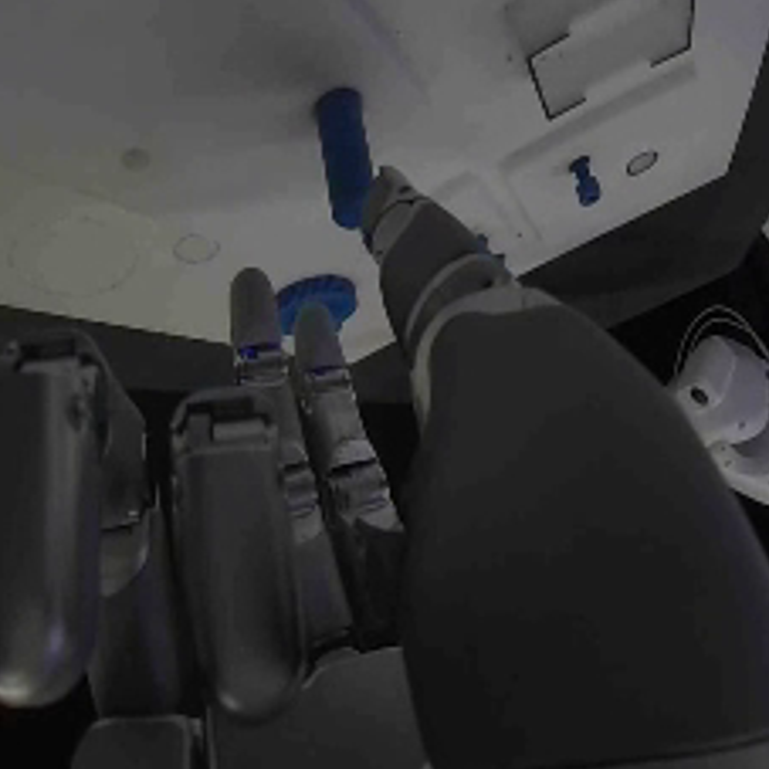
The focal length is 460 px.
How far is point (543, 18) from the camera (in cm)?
13.6
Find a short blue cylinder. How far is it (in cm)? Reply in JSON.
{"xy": [347, 154], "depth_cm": 14.0}
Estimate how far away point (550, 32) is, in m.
0.139
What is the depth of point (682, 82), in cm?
19.9
